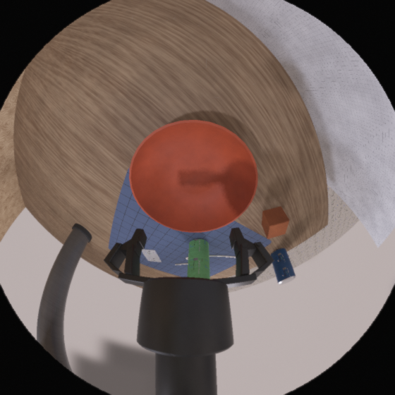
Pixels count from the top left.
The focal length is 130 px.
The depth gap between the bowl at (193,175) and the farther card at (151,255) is 18.3 centimeters.
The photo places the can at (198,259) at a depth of 28.6 centimeters.
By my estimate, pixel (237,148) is 16.9 centimeters from the camera.
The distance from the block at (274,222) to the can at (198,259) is 18.7 centimeters.
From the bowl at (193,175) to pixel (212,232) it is 16.3 centimeters.
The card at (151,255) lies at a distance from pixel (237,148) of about 41.8 centimeters.
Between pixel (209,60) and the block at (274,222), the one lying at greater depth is the block at (274,222).
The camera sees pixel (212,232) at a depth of 32.4 centimeters.
